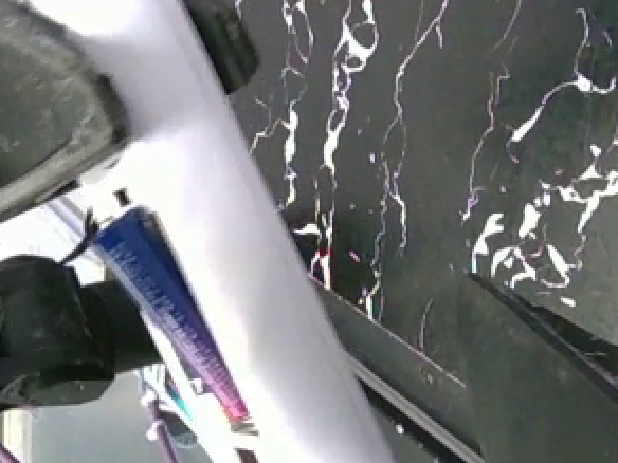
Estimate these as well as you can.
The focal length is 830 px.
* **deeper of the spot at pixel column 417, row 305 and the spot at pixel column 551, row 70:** The spot at pixel column 417, row 305.
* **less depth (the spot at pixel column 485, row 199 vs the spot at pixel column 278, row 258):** The spot at pixel column 278, row 258.
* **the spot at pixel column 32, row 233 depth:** 0.751m.
